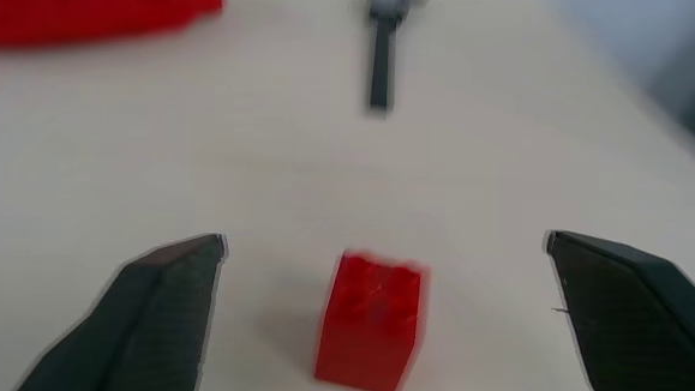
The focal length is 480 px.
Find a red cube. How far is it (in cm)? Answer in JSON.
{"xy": [375, 310], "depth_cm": 14.3}
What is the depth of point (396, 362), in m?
0.149
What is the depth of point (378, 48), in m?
0.382
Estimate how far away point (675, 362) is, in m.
0.063
